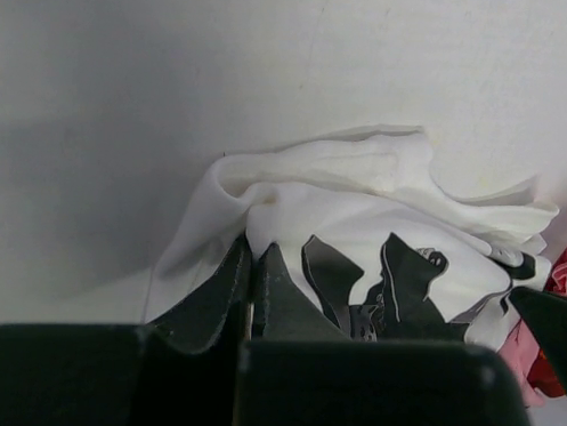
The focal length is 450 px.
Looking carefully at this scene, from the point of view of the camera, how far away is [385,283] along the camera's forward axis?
20.4 cm

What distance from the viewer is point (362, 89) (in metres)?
0.152

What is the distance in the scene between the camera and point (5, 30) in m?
0.085

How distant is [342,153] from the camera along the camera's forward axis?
0.537ft

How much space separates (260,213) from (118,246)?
0.150 feet

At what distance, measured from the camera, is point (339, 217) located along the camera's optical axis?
176mm

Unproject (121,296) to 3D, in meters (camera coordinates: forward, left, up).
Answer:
(0.143, 0.052, -0.027)

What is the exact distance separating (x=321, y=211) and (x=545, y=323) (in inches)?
9.44

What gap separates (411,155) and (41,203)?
140 millimetres

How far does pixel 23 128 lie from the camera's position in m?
0.098

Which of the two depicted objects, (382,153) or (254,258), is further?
(382,153)

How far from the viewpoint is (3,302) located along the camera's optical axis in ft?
0.393

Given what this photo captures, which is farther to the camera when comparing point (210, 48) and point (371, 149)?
point (371, 149)

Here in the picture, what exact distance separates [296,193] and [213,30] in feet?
0.212

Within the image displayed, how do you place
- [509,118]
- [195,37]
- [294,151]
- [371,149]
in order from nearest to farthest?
[195,37] < [294,151] < [371,149] < [509,118]

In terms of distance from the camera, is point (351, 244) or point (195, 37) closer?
point (195, 37)

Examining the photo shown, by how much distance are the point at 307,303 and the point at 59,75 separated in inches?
2.87

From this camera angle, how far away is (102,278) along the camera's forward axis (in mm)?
134

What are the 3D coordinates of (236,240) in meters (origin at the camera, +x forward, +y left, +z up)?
(0.145, 0.015, -0.009)

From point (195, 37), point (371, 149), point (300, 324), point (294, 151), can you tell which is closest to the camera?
point (300, 324)

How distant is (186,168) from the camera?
12.9 centimetres

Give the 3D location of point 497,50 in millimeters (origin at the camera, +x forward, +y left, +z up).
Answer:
(186, -90, 68)

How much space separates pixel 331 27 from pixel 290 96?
2.3 centimetres
